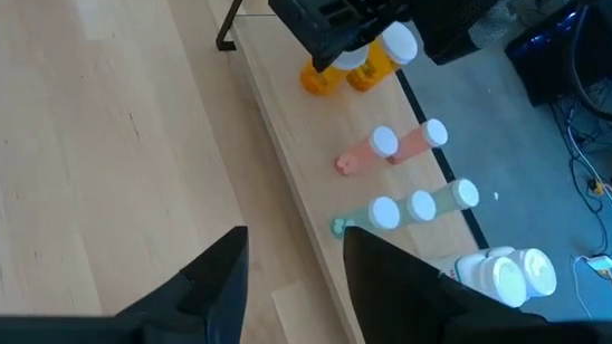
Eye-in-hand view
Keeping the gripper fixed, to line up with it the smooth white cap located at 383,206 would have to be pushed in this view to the left.
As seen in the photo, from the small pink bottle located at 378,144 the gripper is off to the left.
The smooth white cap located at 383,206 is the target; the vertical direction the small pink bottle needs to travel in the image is down.
